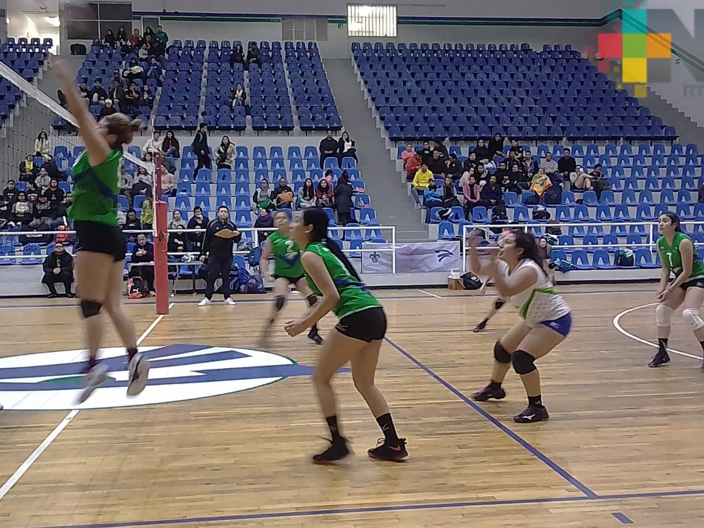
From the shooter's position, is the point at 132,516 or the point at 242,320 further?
the point at 242,320

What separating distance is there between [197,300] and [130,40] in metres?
13.6

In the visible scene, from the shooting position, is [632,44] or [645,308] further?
[632,44]

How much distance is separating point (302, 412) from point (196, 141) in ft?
43.9

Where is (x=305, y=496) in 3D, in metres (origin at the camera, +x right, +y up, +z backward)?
(-0.26, -1.30, -4.07)

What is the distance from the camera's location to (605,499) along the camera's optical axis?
4.02m

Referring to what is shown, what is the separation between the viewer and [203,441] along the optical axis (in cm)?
514

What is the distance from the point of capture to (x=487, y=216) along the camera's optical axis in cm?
1755

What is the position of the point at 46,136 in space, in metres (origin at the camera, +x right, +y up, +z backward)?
(-7.48, 3.13, -17.78)

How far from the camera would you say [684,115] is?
23856mm

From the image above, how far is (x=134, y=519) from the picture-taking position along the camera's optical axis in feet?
12.3

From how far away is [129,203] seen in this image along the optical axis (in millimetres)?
16140

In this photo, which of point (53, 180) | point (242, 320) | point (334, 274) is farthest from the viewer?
point (53, 180)

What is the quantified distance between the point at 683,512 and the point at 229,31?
25454 millimetres

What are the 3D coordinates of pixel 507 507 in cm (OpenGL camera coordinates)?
(84, -131, -390)

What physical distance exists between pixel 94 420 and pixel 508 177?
14.4 metres

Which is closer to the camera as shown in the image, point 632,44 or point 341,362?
point 341,362

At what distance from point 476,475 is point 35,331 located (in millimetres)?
7778

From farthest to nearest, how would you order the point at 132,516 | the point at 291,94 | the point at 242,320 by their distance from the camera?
the point at 291,94 → the point at 242,320 → the point at 132,516

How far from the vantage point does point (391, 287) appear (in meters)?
15.8

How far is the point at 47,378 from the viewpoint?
280 inches

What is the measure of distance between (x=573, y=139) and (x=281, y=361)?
1602cm

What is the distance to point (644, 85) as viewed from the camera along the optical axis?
25.5 metres
